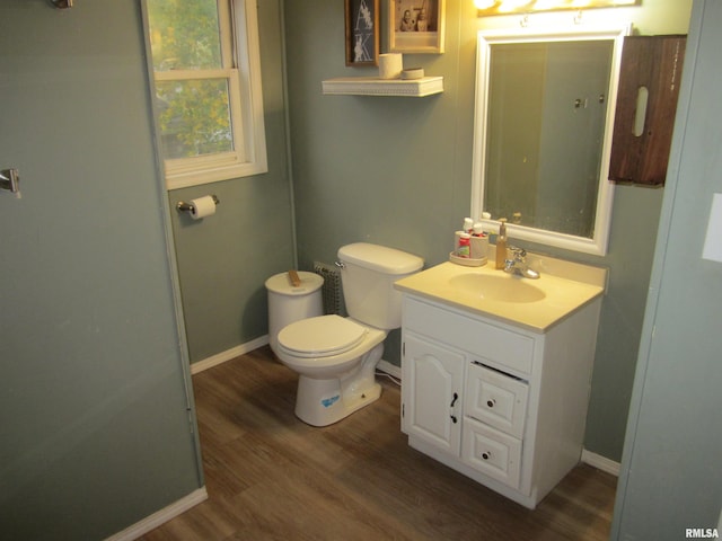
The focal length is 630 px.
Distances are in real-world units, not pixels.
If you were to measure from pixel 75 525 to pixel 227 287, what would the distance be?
5.07ft

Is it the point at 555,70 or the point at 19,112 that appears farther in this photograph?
the point at 555,70

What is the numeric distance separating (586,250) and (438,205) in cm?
72

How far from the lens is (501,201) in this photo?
8.48ft

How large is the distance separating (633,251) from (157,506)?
1.96 m

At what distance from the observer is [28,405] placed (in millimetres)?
1907

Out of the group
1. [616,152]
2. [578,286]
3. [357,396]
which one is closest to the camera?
[616,152]

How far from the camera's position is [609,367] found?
7.98 feet

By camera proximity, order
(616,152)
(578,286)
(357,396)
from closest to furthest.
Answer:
1. (616,152)
2. (578,286)
3. (357,396)

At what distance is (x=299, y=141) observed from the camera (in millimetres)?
3412

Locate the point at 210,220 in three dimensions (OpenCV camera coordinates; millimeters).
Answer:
(-778, -259, 3238)

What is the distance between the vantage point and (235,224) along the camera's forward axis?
11.0 ft

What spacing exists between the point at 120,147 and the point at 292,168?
1.65 meters

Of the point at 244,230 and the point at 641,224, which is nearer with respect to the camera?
the point at 641,224

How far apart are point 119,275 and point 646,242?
1.79 meters

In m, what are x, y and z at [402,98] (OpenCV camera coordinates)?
(0.19, -0.78, 2.83)

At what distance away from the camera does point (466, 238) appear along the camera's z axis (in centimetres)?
259

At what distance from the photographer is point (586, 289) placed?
2330mm

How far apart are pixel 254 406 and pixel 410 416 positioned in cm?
86

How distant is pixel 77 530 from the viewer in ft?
6.90

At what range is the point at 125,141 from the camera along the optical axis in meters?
1.92

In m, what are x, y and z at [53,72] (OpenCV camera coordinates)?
(-0.85, -0.55, 1.74)

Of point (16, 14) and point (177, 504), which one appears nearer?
point (16, 14)
